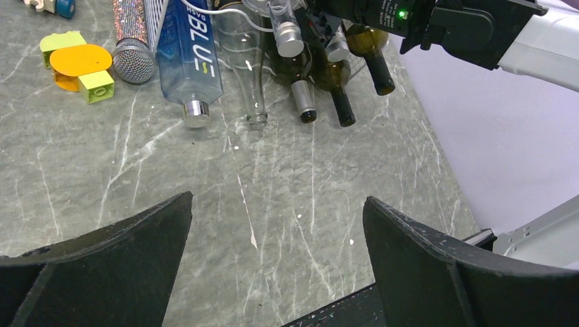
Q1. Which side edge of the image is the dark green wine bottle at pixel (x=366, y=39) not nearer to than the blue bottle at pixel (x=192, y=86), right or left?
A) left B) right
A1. A

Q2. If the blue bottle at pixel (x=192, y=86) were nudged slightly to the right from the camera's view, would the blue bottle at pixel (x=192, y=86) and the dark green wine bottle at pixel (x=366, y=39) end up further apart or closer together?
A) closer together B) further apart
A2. A

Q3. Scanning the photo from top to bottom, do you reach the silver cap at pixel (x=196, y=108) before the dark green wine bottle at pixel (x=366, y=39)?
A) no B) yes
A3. A

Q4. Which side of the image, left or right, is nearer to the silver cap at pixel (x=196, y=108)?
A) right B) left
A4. B

